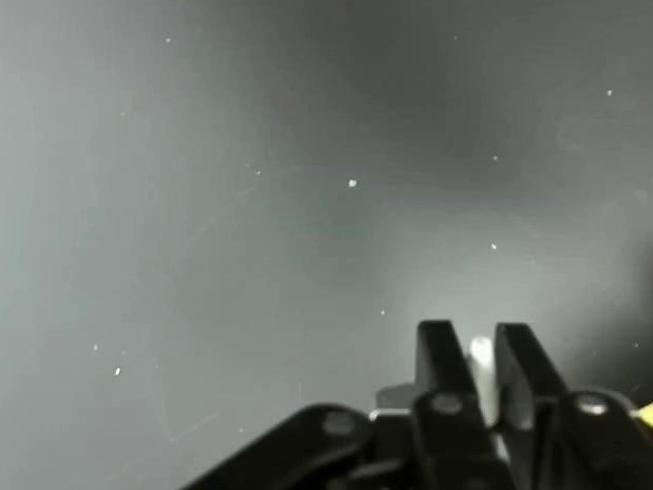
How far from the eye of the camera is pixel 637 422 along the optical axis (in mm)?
124

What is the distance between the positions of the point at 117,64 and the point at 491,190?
0.485 ft

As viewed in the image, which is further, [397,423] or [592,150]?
[592,150]

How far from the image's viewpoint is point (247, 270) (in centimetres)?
30.1

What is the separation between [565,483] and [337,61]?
7.82 inches

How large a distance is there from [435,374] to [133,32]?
7.86 inches

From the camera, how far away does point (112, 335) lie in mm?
307

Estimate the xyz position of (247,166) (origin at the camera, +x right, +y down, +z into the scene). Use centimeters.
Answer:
(-3.0, -3.0, 29.5)

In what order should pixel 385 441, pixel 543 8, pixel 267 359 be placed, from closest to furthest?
1. pixel 385 441
2. pixel 543 8
3. pixel 267 359

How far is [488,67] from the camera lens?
28.5 centimetres

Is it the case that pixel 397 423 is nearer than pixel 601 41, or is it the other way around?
pixel 397 423

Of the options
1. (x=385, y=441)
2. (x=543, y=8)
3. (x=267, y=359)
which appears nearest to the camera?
(x=385, y=441)

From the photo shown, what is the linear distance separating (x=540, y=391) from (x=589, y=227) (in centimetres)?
17.1

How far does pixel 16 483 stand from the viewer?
319 millimetres

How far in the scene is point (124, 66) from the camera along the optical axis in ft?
0.954

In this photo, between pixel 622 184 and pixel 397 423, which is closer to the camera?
pixel 397 423

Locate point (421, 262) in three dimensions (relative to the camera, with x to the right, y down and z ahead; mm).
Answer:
(37, 7, 297)

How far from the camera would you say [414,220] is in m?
0.295

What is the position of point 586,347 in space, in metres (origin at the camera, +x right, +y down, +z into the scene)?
(0.103, 0.041, 0.299)

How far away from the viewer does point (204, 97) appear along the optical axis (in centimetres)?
29.1

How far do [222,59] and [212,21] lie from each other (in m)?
0.014

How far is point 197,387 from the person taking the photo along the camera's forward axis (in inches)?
12.16

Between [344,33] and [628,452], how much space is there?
212 millimetres
